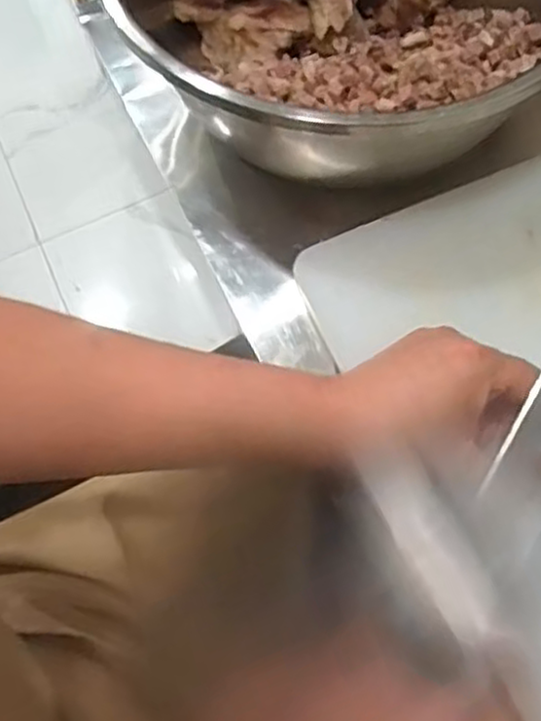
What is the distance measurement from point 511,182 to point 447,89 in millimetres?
99

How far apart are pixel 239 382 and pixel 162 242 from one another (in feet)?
3.992

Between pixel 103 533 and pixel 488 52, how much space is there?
42.7 cm

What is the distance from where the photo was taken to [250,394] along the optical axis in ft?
1.286

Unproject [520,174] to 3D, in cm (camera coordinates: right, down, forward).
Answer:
(18.2, -13.5, 51.8)

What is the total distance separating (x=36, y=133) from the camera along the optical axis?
1.730m

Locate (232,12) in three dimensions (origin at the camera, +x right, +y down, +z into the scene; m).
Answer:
(-0.031, -0.281, 0.573)

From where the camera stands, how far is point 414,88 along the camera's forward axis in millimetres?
466

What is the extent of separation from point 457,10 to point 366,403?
1.396 ft

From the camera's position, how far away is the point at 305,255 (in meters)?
0.519

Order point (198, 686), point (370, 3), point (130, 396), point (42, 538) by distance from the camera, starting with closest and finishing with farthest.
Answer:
point (130, 396)
point (198, 686)
point (42, 538)
point (370, 3)

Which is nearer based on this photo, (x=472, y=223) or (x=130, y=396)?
(x=130, y=396)

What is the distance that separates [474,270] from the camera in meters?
0.507

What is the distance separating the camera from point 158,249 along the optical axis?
1566 mm

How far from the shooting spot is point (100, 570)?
521 mm

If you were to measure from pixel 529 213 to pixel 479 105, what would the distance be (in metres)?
0.122

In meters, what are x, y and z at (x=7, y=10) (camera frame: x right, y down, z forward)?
(-0.751, -1.001, 2.077)

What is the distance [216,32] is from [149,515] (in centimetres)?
38.6

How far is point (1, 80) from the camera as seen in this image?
7.155ft

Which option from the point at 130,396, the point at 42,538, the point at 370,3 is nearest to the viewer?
the point at 130,396

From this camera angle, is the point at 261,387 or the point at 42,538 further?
the point at 42,538

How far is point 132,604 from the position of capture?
0.508 m
